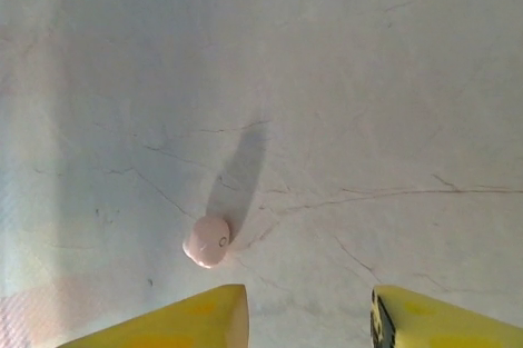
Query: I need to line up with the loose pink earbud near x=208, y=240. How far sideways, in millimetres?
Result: 39 mm to the left to line up with the loose pink earbud near x=208, y=240.
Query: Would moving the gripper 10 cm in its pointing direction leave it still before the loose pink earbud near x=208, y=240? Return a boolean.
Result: false
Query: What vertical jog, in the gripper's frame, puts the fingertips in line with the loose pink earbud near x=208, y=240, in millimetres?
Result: The gripper's vertical error to the loose pink earbud near x=208, y=240, expressed in its own frame, is 39 mm down.
